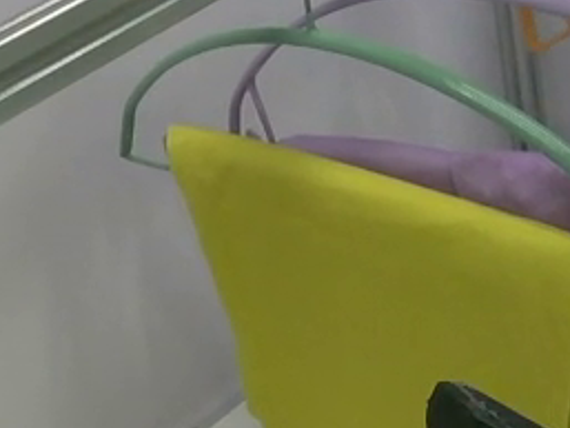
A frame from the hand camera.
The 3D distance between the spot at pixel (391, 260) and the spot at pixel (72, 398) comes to 410mm.
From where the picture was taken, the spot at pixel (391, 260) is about 496mm away.
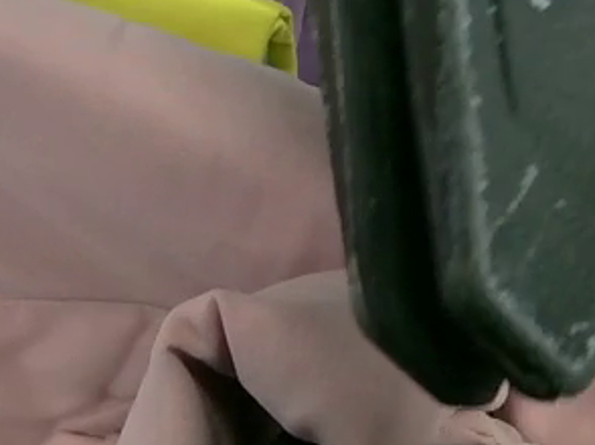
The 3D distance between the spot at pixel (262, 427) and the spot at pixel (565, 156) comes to 78mm.
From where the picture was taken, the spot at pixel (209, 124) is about 141mm away.
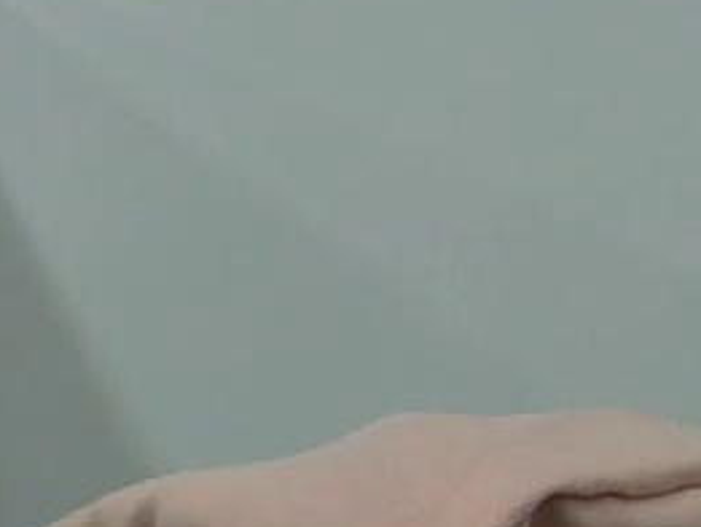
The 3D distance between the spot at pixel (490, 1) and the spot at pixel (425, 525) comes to 600mm.
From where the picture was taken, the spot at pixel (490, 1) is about 660mm away.
